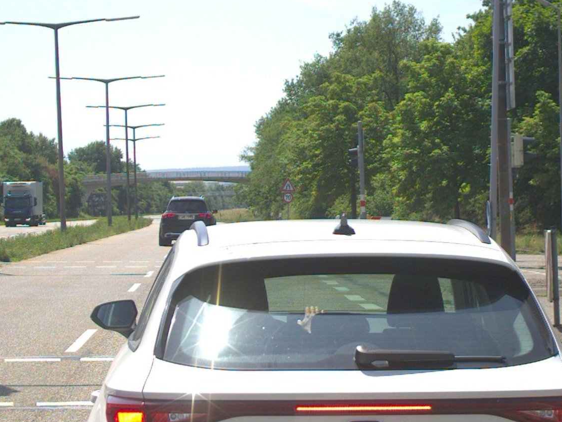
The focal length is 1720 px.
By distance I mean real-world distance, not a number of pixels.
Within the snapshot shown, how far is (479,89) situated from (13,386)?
2040 inches

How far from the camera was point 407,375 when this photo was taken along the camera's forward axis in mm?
4869

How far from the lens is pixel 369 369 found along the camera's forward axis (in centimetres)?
482

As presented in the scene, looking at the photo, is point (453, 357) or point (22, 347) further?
point (22, 347)

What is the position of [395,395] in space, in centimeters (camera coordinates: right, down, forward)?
(32, 51, 482)

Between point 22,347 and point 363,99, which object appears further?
point 363,99

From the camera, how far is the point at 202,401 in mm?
4818

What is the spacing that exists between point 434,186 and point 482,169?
1994 millimetres

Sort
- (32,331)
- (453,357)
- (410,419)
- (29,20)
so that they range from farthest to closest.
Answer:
(29,20), (32,331), (453,357), (410,419)

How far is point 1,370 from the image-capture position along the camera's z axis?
50.8ft

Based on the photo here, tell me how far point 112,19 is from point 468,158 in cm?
1634

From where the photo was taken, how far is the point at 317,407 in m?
4.77

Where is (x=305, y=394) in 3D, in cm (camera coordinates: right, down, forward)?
(7, 51, 480)

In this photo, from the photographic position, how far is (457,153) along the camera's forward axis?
63.5 metres

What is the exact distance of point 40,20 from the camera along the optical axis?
7002 cm

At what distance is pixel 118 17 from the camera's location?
70.3 meters

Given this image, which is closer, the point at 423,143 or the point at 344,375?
the point at 344,375

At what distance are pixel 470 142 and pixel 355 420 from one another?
2368 inches

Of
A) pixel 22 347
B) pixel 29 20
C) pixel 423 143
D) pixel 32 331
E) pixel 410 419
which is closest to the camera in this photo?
pixel 410 419

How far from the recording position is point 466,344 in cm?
509

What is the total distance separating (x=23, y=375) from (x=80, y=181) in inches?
2198

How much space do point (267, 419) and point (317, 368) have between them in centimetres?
20

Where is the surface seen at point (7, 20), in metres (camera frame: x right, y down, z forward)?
(-11.12, -7.71, 69.84)
